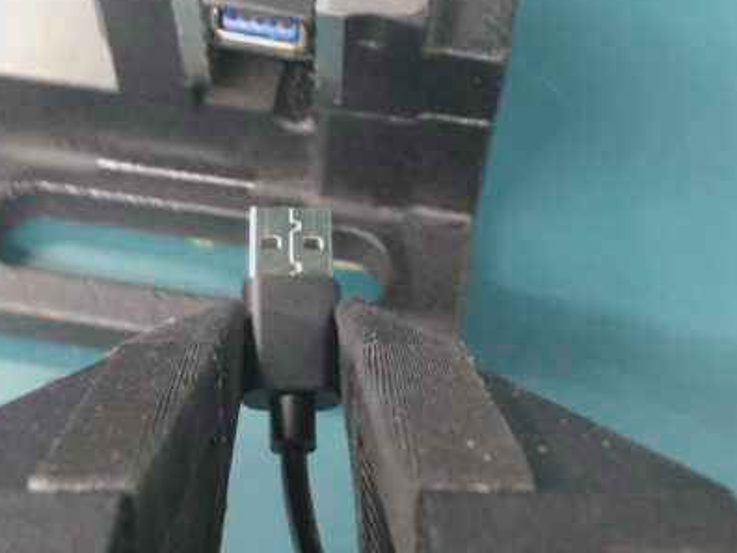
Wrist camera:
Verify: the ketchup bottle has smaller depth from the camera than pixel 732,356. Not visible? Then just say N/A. N/A
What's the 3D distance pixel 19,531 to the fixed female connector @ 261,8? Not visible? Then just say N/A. 125 mm
